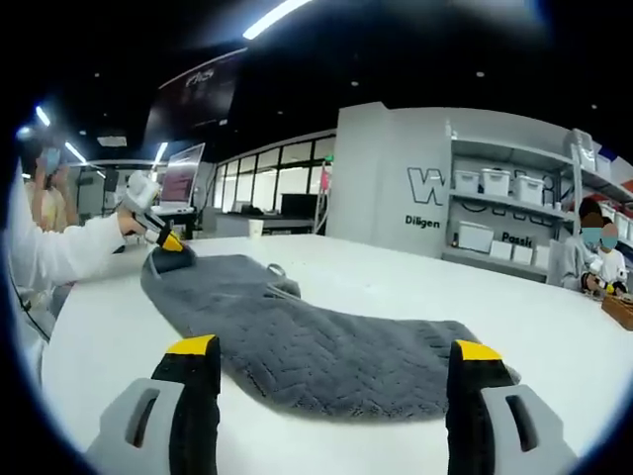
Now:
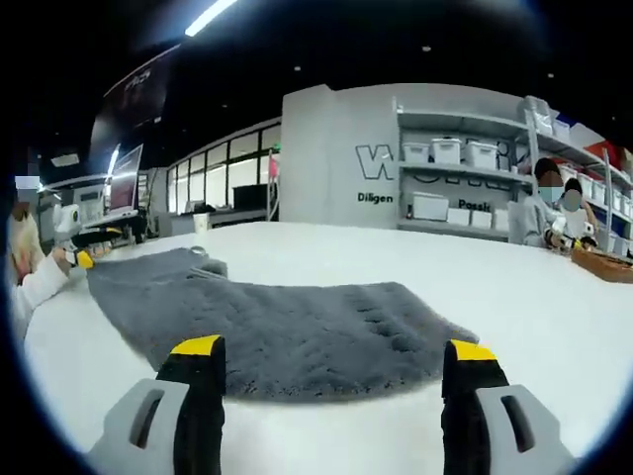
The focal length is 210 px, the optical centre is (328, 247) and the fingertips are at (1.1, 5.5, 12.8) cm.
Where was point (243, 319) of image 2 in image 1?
[334, 346]
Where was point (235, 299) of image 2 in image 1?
[323, 326]
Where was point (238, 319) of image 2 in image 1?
[330, 346]
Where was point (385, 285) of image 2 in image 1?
[448, 323]
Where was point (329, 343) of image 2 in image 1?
[412, 374]
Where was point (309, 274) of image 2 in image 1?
[364, 298]
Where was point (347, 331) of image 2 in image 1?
[424, 364]
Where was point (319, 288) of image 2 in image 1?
[394, 321]
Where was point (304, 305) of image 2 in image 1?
[384, 336]
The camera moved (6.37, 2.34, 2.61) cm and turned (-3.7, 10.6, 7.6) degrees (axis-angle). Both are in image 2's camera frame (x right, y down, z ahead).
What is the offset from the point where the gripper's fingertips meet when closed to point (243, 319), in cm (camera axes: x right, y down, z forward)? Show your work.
Match in image 1: (334, 346)
Lens distortion: too large to triangulate
Depth ≈ 18.8 cm
Right of the camera ≈ -8.4 cm
Down from the camera ≈ 7.1 cm
From the fingertips = (right, down, depth) - fingertips = (-8.4, 7.1, 18.8) - (1.1, 5.5, 12.8) = (-9.5, 1.6, 6.0) cm
Between the fingers? no
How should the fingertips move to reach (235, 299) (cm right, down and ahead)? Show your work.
Match in image 1: (323, 326)
Lens distortion: too large to triangulate
Depth ≈ 21.4 cm
Right of the camera ≈ -10.3 cm
Down from the camera ≈ 5.8 cm
From the fingertips = (right, down, depth) - fingertips = (-10.3, 5.8, 21.4) - (1.1, 5.5, 12.8) = (-11.4, 0.3, 8.6) cm
Between the fingers? no
